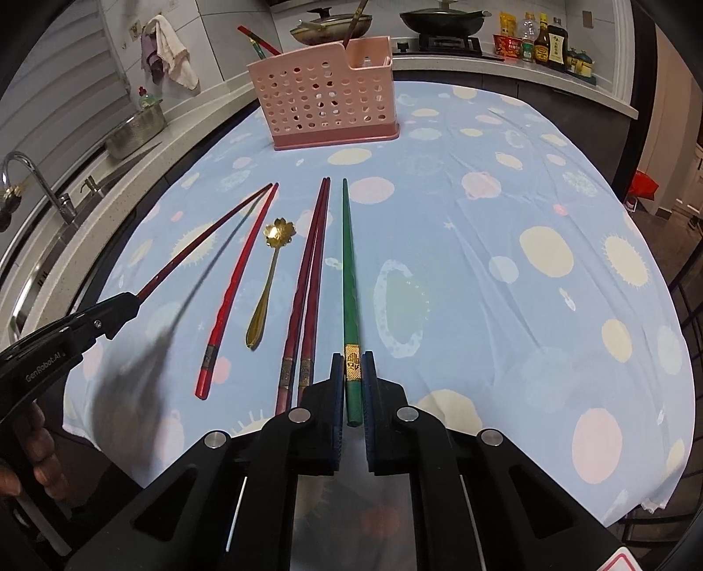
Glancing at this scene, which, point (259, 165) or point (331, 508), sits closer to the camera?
point (331, 508)

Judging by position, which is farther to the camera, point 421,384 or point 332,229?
point 332,229

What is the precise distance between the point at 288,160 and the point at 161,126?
74.6 centimetres

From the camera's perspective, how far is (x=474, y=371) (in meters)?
0.14

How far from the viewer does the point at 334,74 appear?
0.802 ft

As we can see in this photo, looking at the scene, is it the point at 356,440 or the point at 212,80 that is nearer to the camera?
the point at 356,440

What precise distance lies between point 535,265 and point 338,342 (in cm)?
15.4

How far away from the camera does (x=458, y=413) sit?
127 millimetres

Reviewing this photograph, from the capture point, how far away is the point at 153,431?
141 millimetres

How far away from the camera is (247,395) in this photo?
152 mm

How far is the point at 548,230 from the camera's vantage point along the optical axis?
0.19 meters

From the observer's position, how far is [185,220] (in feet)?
0.94

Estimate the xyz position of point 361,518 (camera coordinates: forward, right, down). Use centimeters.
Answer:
(10.3, 0.4, 11.2)

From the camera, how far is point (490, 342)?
0.15m

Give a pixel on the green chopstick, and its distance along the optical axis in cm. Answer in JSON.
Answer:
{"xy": [350, 281], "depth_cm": 18.0}

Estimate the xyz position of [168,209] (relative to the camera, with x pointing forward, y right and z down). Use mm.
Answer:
(313, -265, -124)

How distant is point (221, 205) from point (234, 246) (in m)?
0.09

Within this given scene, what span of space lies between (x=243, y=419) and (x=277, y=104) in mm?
364
